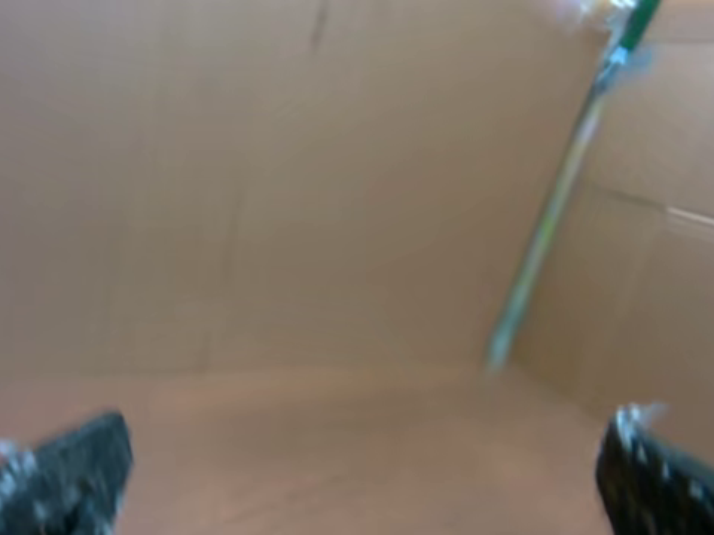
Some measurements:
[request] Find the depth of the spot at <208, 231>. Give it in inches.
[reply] 26.3 inches
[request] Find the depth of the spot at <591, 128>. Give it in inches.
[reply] 41.5 inches
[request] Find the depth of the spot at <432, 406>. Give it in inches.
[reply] 36.0 inches
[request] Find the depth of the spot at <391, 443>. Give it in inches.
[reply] 29.5 inches
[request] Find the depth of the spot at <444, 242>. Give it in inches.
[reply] 37.1 inches
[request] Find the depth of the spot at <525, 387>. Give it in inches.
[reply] 44.9 inches
